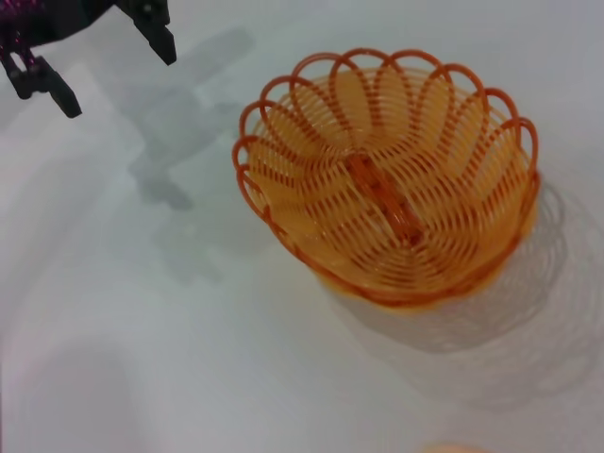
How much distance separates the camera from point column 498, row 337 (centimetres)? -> 26.3 cm
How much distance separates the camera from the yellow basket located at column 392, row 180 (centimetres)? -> 30.2 cm
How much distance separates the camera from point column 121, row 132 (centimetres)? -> 44.6 cm
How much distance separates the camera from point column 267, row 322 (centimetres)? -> 29.7 cm
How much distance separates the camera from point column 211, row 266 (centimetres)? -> 33.2 cm
